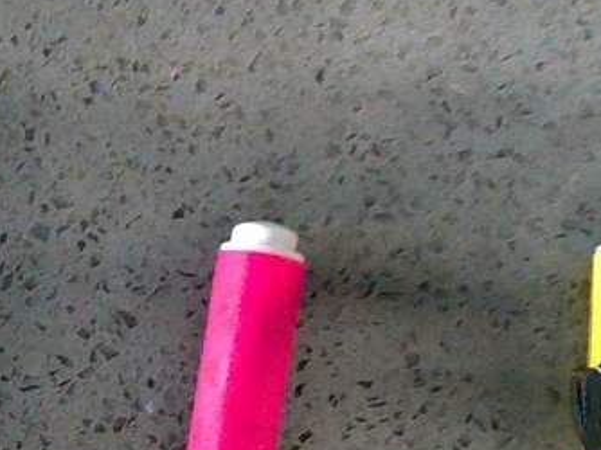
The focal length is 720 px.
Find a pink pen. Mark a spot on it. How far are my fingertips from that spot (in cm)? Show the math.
Where the fingertips would meet: pixel (269, 380), depth ≈ 10.0 cm
Pink pen: pixel (258, 281), depth ≈ 12.0 cm
Forward = object depth - fingertip depth = 12.0 - 10.0 = 2.0 cm
Right of the fingertips ≈ 0.0 cm
Down from the fingertips ≈ -1.2 cm
Distance = sqrt(forward^2 + right^2 + down^2) = sqrt(2.0^2 + 0.0^2 + (-1.2)^2) = 2.3 cm
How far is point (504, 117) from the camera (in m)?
0.132
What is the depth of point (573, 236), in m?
0.127
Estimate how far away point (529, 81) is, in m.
0.133
